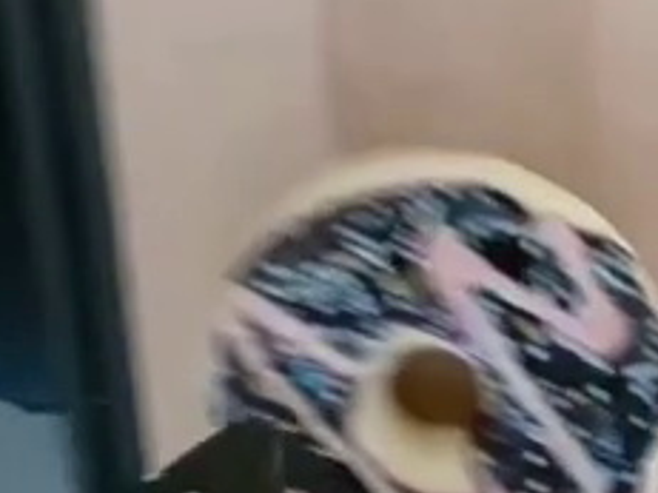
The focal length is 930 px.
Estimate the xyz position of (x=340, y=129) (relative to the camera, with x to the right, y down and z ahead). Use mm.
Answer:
(2, -22, 173)

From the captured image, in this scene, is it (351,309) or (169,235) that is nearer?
(351,309)

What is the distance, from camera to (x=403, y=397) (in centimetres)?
15.5

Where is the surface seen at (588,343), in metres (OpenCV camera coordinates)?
(0.041, 0.015, 0.142)

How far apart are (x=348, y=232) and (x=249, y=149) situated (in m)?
0.039

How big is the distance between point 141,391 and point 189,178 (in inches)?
1.88

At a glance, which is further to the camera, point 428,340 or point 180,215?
point 180,215

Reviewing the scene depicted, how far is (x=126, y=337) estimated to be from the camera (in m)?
0.195

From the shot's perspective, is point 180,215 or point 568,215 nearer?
point 568,215

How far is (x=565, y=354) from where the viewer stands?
14.3 centimetres

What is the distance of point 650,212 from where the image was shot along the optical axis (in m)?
0.161

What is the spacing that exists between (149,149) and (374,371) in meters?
0.066

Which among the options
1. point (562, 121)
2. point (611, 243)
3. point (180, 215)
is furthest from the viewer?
point (180, 215)

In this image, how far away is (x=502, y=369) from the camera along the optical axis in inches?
5.75

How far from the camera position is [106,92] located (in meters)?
0.185

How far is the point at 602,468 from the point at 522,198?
4.6 centimetres

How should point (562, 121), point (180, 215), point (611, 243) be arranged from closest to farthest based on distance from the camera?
point (611, 243)
point (562, 121)
point (180, 215)

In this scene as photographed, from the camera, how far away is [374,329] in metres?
0.151

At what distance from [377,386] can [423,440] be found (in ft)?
0.040

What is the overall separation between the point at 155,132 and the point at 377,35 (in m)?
0.048

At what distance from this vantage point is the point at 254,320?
0.156 m

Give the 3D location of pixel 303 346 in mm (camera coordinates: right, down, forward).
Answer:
(-4, 17, 155)

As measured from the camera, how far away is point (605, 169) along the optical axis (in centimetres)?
16.2
